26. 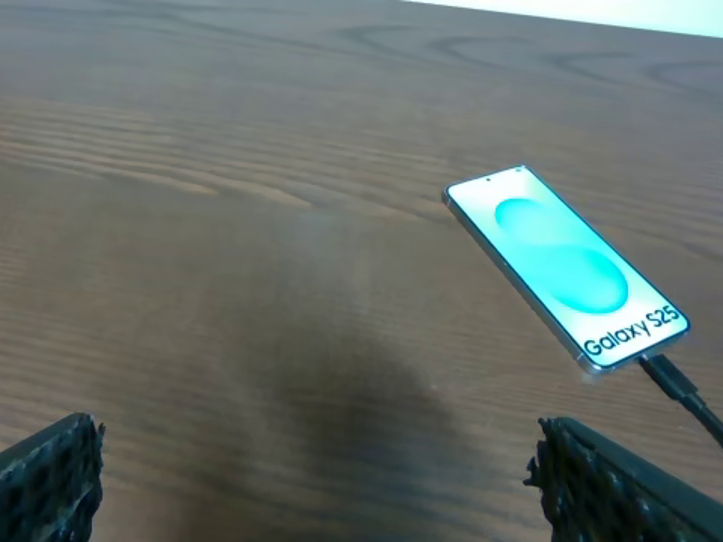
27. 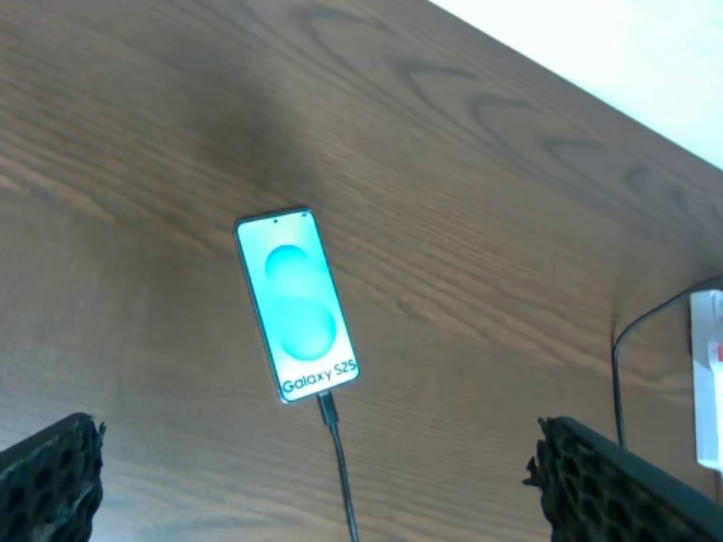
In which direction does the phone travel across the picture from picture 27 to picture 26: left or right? right
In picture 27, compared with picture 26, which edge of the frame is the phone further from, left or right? right
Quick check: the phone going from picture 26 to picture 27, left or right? left
